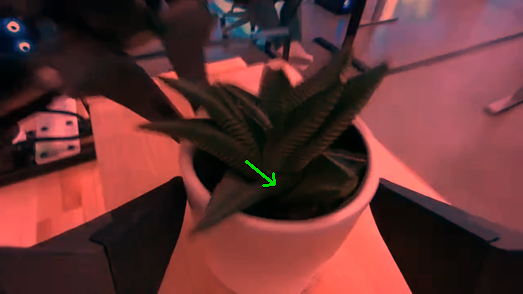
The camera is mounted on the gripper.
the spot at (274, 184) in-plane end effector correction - Left: 0.6 cm / up: 1.5 cm
